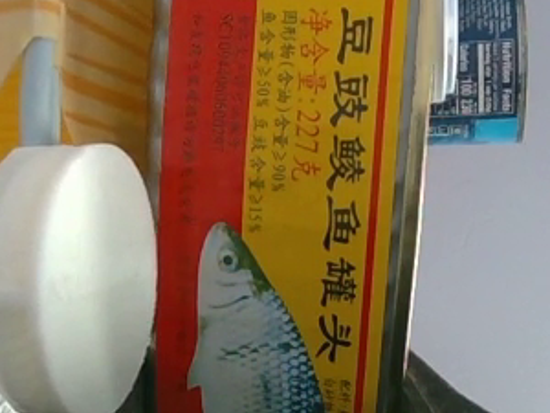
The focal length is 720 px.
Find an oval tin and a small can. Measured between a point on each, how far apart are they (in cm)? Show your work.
Oval tin: pixel (297, 41), depth ≈ 10.1 cm
Small can: pixel (481, 112), depth ≈ 37.0 cm
Difference in the image plane ≈ 11.1 cm
Depth difference = 37.0 − 10.1 = 26.9 cm
Total distance = √(difference in the image plane² + depth difference²) = √(11.1² + 26.9²) = 29.1 cm
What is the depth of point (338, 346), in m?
0.108
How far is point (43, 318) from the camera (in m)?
0.080
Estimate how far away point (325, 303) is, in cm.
10.6
